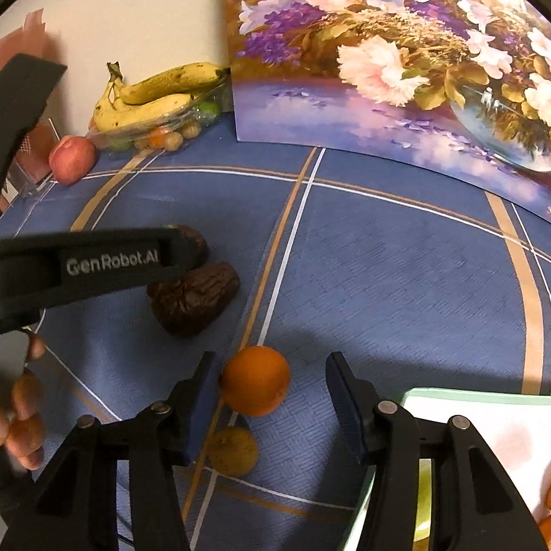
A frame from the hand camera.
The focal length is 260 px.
(1) Using the usual image convention with the origin at the top-left corner, which has a greater row index: the orange at pixel (x=256, y=377) or the flower painting?
Solution: the orange
(2) If the camera moved only as far as the orange at pixel (x=256, y=377) is away, would it still fall short of the flower painting?
Solution: yes
